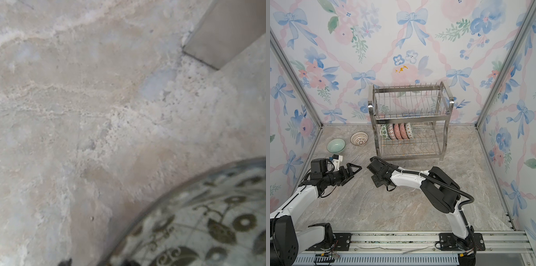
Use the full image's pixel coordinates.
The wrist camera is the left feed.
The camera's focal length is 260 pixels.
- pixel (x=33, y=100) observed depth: 122 millimetres
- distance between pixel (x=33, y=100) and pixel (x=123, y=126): 45 millimetres
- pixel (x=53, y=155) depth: 121 millimetres
